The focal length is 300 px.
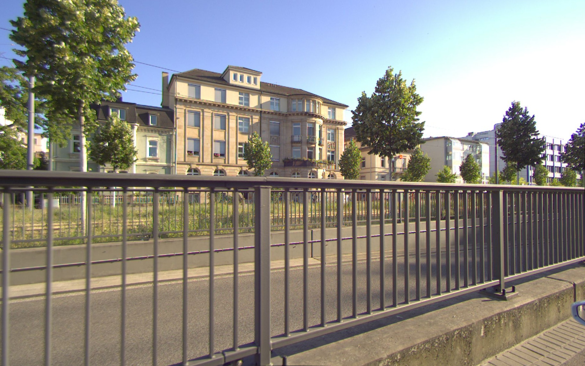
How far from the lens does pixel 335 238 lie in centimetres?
829

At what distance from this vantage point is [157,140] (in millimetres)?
38294

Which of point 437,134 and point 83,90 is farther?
point 437,134

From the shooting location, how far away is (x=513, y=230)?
3.05 m

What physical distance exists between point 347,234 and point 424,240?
11.5 ft

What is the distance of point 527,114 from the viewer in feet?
54.8

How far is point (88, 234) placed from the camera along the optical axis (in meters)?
5.62

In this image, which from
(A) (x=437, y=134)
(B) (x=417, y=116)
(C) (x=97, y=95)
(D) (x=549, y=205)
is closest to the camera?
(D) (x=549, y=205)

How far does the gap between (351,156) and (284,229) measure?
22.1m

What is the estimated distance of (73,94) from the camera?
22.0 ft

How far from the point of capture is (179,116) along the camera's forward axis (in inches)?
1559

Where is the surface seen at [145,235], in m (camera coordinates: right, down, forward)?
(-3.05, 0.98, 6.14)

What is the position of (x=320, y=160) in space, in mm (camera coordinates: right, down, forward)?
(4175, -3743, 48136)

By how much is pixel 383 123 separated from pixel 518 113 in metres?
10.4

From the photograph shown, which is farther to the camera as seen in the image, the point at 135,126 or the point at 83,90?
the point at 135,126

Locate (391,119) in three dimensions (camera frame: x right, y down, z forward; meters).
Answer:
(3.62, -2.37, 11.20)

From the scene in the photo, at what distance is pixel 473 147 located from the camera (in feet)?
239

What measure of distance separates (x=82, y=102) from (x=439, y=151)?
71268 millimetres

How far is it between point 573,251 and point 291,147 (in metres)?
44.1

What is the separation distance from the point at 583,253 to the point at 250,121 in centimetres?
4302

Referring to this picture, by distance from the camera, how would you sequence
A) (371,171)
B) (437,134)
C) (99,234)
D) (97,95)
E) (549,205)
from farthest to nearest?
(437,134) → (371,171) → (97,95) → (99,234) → (549,205)

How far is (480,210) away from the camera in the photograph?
2656mm

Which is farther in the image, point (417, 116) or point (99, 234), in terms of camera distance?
point (417, 116)
